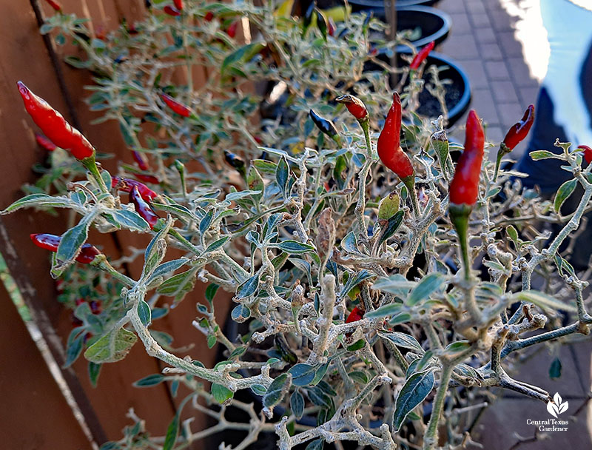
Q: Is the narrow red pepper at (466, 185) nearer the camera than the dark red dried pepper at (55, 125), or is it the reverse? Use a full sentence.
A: Comparing the narrow red pepper at (466, 185) and the dark red dried pepper at (55, 125), the smaller distance from the camera belongs to the narrow red pepper.
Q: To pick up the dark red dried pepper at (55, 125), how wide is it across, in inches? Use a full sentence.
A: The physical width of the dark red dried pepper at (55, 125) comes out to 0.3 inches.
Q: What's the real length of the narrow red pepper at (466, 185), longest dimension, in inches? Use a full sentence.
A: End to end, the narrow red pepper at (466, 185) spans about 1.9 inches.
